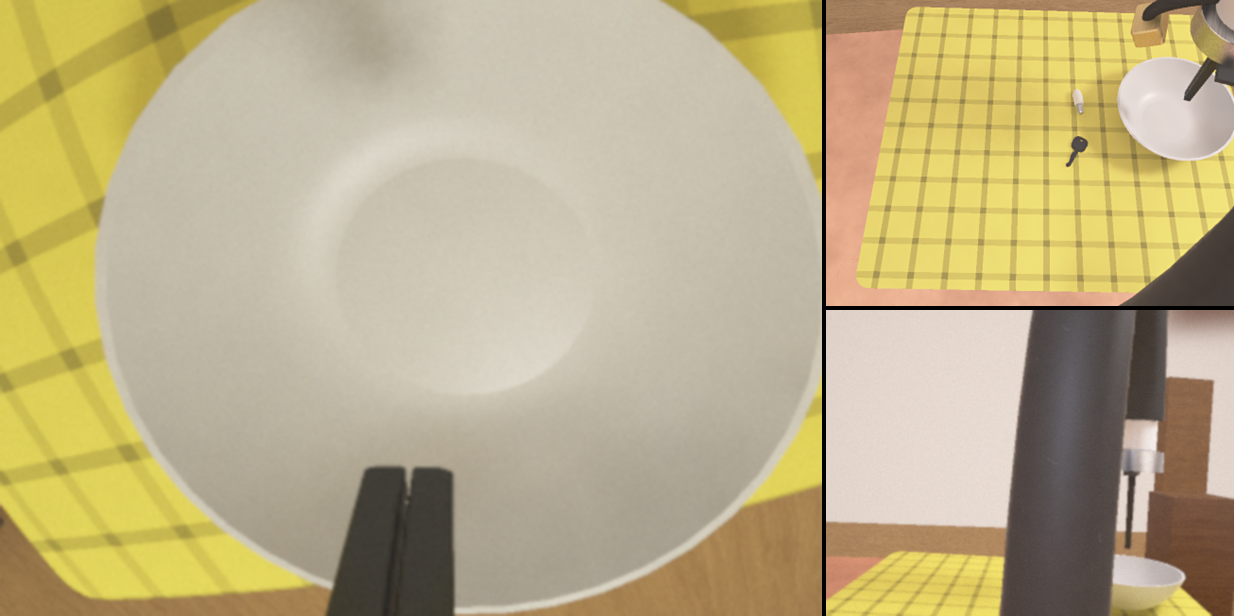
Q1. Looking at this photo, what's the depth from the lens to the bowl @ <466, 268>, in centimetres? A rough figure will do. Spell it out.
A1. Sixteen centimetres

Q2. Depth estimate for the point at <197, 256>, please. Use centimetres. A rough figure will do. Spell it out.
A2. Fourteen centimetres

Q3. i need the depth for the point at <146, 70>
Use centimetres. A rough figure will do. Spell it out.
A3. Fifteen centimetres

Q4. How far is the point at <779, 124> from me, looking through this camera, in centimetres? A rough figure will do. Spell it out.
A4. Nine centimetres

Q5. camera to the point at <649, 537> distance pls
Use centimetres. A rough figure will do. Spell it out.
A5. Fifteen centimetres

